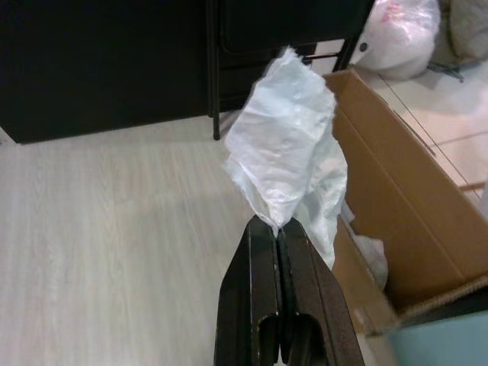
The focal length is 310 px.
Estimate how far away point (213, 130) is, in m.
1.050
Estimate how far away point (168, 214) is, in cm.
87.7
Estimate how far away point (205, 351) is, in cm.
70.2
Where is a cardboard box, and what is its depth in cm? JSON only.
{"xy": [406, 203], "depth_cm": 56.9}
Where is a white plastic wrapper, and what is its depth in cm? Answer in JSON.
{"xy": [287, 164], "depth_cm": 10.0}
